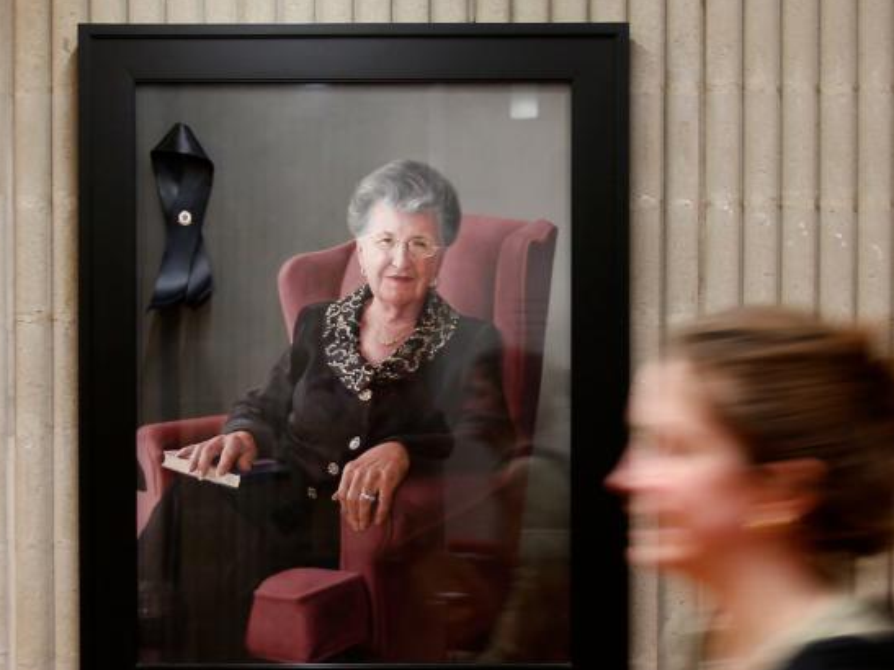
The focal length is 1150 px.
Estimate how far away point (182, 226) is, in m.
2.21
